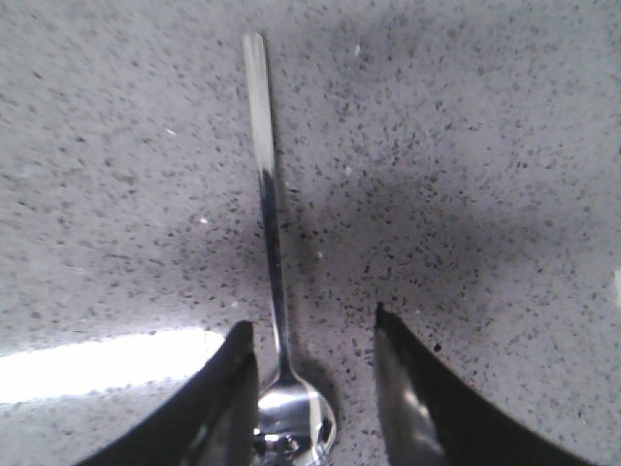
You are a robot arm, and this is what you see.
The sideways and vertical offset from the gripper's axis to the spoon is 0.8 cm left and 7.9 cm down.
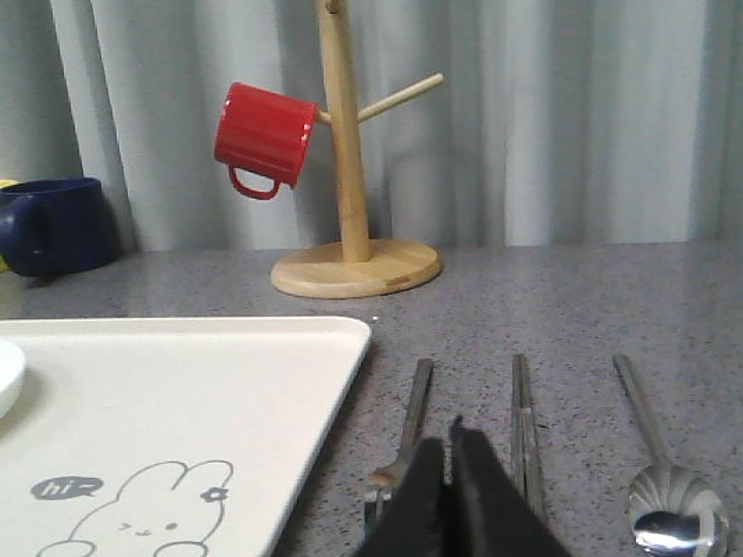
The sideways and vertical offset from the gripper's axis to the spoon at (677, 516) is 8.7 cm right and 10.1 cm down.
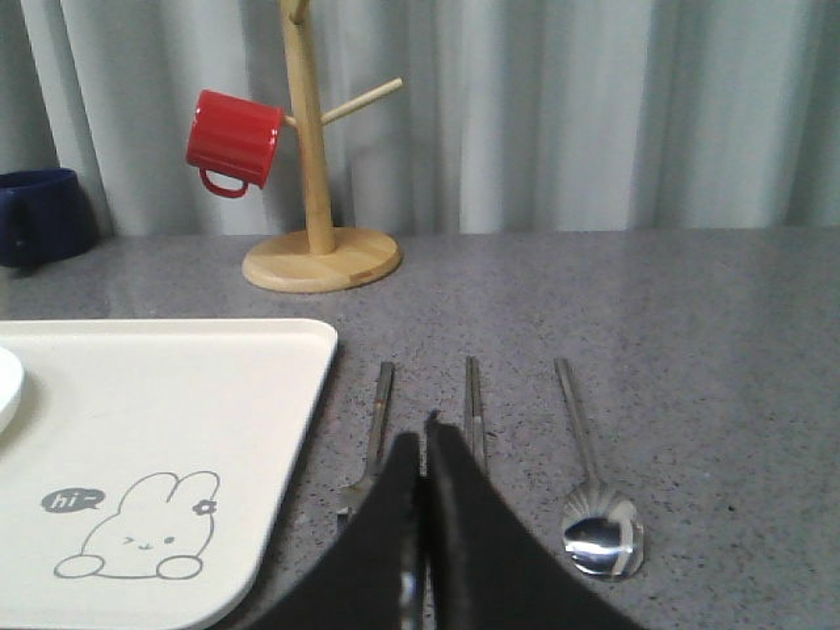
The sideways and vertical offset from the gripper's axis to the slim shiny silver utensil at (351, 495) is 3.7 cm left and 13.4 cm down.
